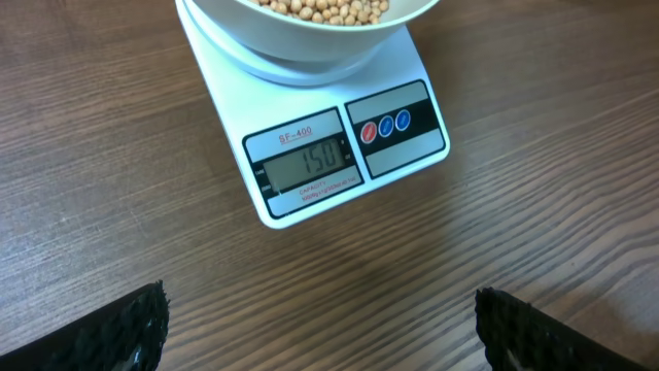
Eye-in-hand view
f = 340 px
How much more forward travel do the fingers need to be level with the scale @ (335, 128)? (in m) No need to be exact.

Roughly 0.15 m.

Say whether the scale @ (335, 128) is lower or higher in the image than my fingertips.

Higher.

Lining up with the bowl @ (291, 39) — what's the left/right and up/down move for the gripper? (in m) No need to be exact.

Left by 0.02 m, up by 0.07 m.

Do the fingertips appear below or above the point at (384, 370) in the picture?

Above.

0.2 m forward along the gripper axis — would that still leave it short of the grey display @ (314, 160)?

Nope.

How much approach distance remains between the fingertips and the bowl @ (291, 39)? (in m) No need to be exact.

Roughly 0.10 m.

